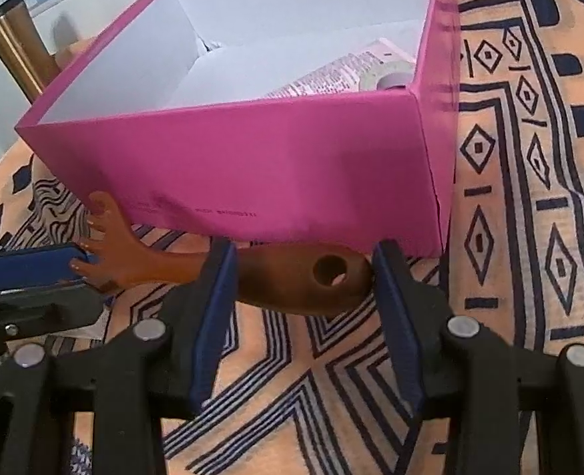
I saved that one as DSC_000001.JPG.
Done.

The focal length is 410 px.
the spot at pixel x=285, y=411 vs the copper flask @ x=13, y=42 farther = copper flask @ x=13, y=42
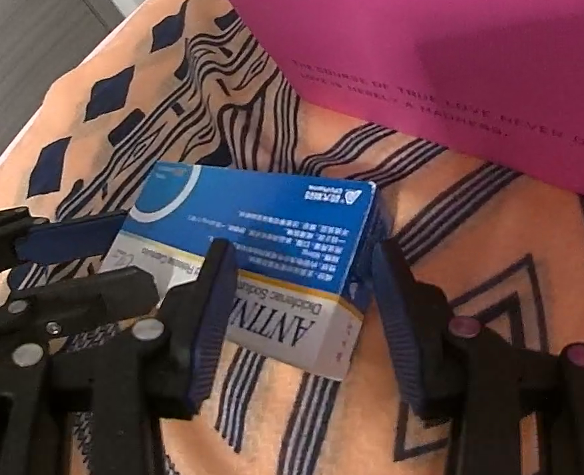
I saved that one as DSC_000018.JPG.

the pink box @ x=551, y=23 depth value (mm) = 65
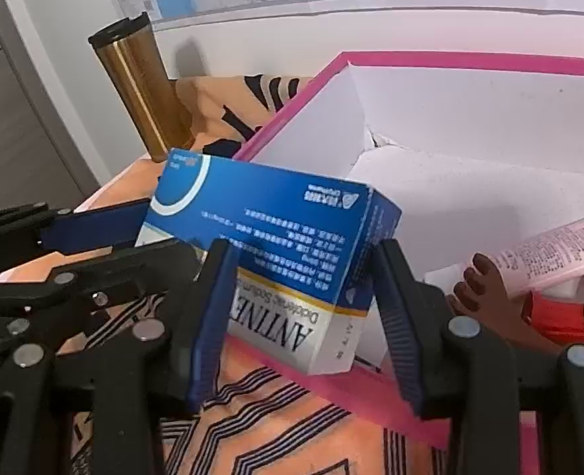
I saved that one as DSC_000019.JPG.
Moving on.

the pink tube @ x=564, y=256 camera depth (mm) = 216
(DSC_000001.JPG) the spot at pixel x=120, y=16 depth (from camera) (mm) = 323
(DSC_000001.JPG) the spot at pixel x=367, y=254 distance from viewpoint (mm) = 219
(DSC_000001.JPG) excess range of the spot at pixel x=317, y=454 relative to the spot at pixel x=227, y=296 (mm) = 57
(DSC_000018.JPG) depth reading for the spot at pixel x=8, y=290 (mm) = 243
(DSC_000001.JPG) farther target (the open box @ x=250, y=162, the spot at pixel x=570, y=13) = spot at pixel x=570, y=13
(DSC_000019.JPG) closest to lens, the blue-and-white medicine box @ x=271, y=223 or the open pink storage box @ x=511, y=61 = blue-and-white medicine box
